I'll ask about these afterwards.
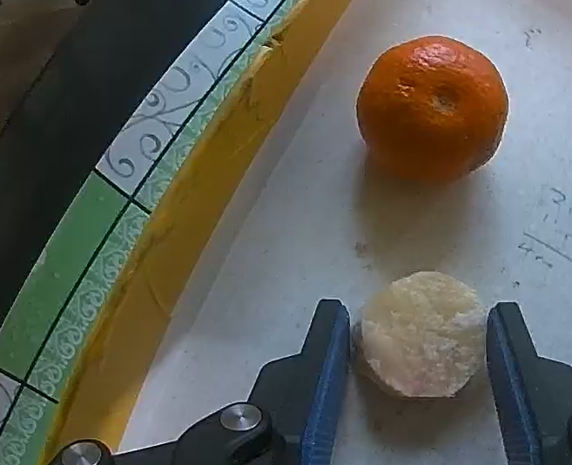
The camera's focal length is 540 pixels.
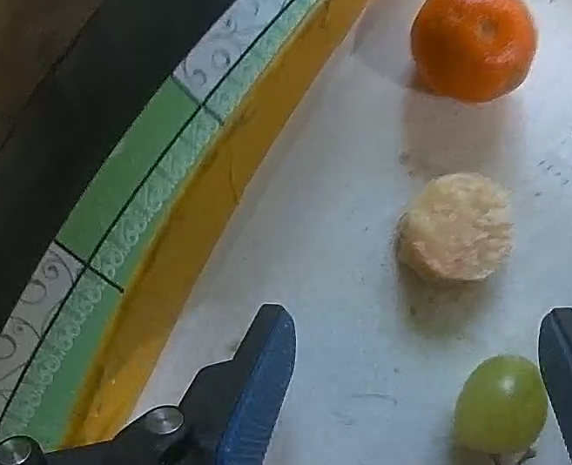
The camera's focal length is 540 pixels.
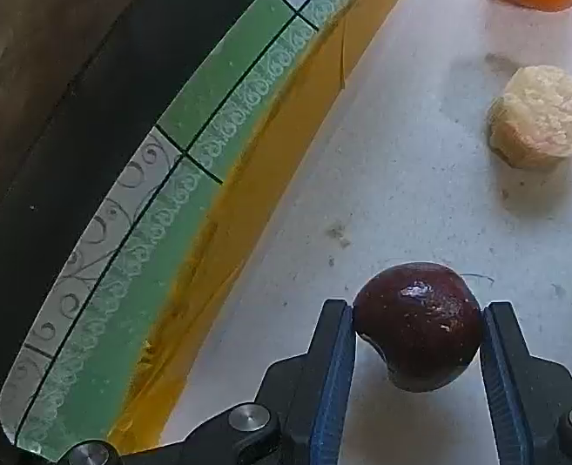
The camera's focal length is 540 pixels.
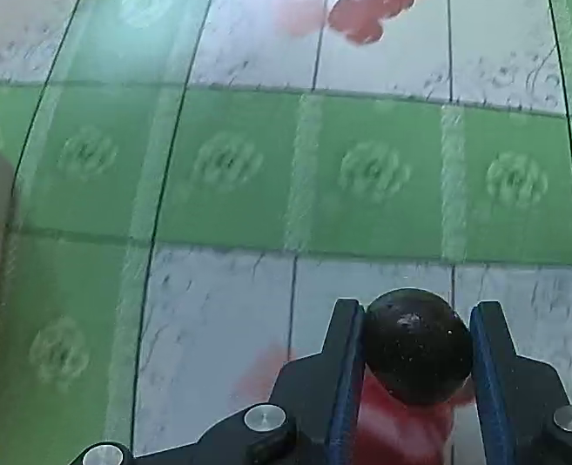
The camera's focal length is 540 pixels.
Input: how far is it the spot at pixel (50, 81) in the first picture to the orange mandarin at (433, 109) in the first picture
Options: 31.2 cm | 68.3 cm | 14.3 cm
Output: 14.3 cm
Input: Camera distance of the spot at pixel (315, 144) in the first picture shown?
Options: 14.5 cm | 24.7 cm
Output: 14.5 cm
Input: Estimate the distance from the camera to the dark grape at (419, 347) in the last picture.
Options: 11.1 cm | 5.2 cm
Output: 11.1 cm
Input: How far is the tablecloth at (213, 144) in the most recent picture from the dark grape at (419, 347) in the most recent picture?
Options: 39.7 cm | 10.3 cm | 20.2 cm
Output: 10.3 cm
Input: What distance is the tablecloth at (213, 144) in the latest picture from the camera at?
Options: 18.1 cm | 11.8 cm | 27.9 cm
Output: 18.1 cm
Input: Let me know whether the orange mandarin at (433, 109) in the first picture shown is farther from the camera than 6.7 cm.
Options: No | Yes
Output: Yes
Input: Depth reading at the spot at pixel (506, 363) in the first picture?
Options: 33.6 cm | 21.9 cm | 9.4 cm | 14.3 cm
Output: 9.4 cm
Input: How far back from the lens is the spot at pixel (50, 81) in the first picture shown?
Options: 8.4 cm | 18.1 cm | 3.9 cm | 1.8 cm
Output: 18.1 cm
